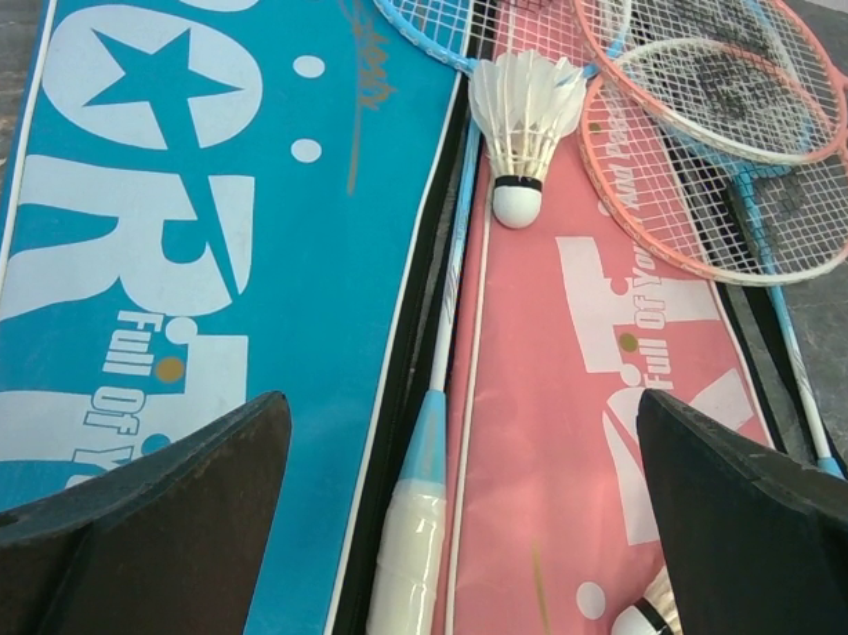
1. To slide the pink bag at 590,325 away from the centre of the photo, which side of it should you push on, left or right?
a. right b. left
b
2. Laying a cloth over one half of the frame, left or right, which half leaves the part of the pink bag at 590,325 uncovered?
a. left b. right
a
